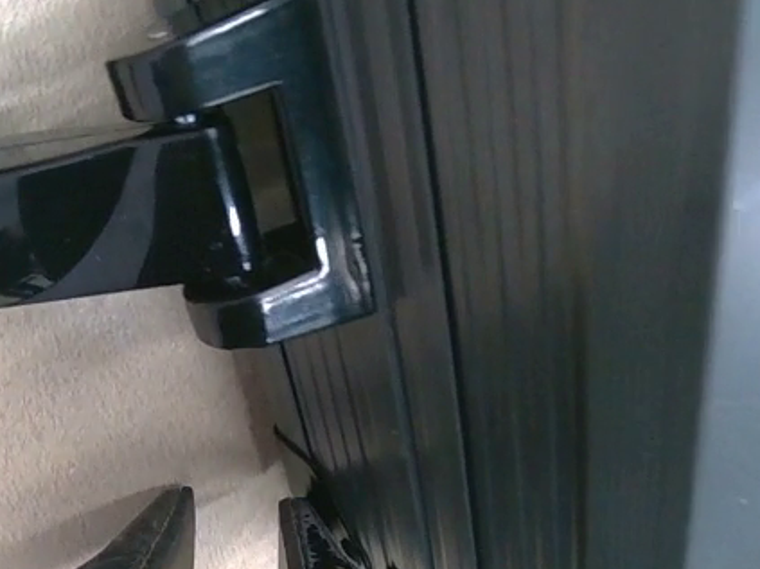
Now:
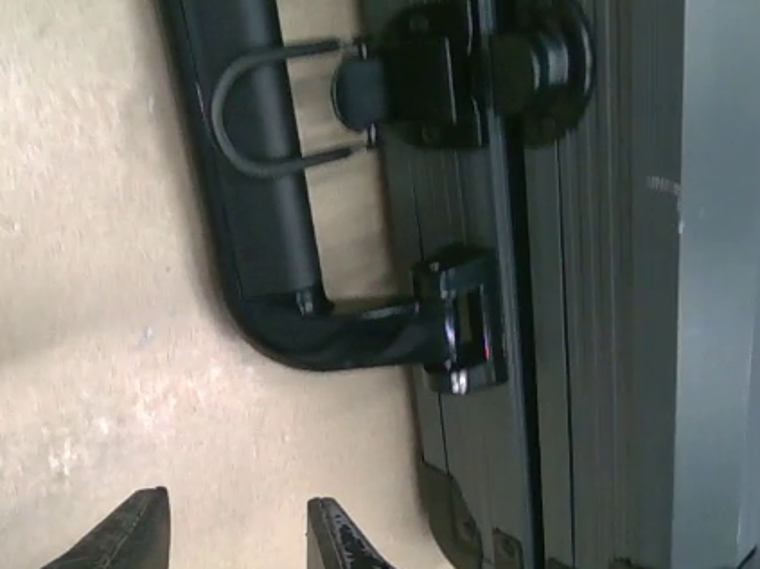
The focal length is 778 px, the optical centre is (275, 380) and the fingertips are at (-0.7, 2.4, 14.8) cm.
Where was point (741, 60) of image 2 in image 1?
out of view
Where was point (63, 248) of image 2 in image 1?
out of view
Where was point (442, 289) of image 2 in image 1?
[202, 94]
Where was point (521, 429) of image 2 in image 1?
[403, 400]
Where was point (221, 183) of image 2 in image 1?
out of view
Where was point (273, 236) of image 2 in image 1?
out of view
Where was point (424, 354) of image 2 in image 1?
[180, 263]
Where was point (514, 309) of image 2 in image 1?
[366, 133]
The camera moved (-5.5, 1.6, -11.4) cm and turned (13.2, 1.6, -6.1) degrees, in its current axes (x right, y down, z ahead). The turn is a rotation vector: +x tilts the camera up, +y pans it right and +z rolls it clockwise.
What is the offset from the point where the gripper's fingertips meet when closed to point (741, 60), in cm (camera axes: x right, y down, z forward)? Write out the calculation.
Same point in image 1: out of view, so can't triangulate
Depth by eye ≈ 14.8 cm
Right of the camera ≈ 9.0 cm
Down from the camera ≈ -6.2 cm
Offset = (right, down, depth) − fingertips = (9.0, -6.2, 14.8) − (-0.7, 2.4, 14.8) = (9.7, -8.6, 0.0) cm
Between the fingers? no
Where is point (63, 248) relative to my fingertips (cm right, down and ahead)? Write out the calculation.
Same point in image 1: out of view, so can't triangulate
Depth by eye ≈ 18.8 cm
Right of the camera = (x − centre x) × depth ÷ focal length = (63 − 275) × 18.8 ÷ 778 = -5.1 cm
Down from the camera = (y − centre y) × depth ÷ focal length = (248 − 380) × 18.8 ÷ 778 = -3.2 cm
Offset = (right, down, depth) − fingertips = (-5.1, -3.2, 18.8) − (-0.7, 2.4, 14.8) = (-4.4, -5.6, 4.0) cm
Between the fingers? no
